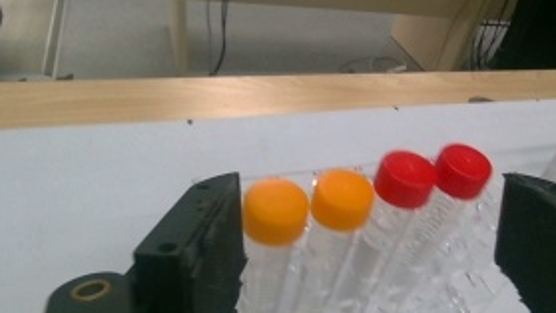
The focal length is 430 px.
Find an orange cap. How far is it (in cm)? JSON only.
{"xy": [276, 208], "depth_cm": 13.4}
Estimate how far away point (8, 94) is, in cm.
36.6
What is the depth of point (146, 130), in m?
0.34
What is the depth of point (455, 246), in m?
0.21
